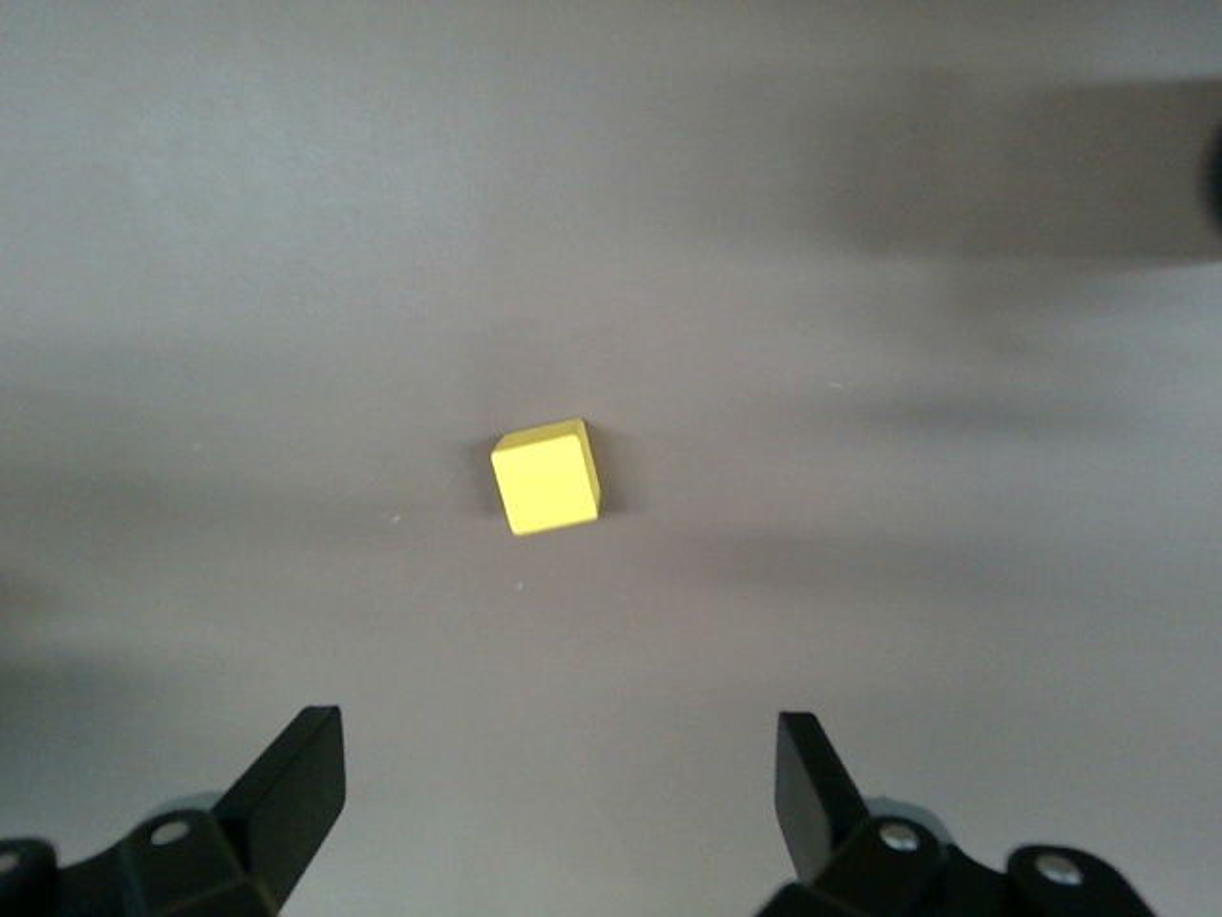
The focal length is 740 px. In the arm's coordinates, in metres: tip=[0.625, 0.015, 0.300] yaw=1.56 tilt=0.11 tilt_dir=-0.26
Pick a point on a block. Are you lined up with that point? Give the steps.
Block: pixel (541, 463)
Spot straight below the gripper: (605, 453)
Gap right in the picture ≈ -0.034 m
Gap up in the picture ≈ 0.005 m
Picture right, in the arm's axes = (cos(yaw), sin(yaw)) = (cos(1.56), sin(1.56)) = (0.011, 1.000)
Picture up, in the arm's axes = (-sin(yaw), cos(yaw)) = (-1.000, 0.011)
Move = gap right × picture right + gap up × picture up = -0.034 × (0.011, 1.000) + 0.005 × (-1.000, 0.011) = (-0.005, -0.034) m
Target = tip + move = (0.625, 0.015) + (-0.005, -0.034) = (0.620, -0.019) m
Length of the move = √((-0.005)² + (-0.034)²) = 0.034 m
Lined up (within 0.02 m)? 0.034 ≥ 0.02, so no
